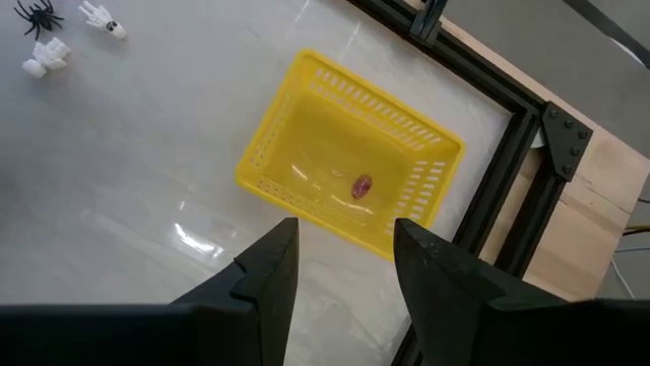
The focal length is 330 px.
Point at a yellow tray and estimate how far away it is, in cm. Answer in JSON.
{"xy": [345, 178], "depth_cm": 30.5}
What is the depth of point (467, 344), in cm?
6.6
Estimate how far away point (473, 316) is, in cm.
6.4
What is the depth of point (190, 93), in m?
0.28
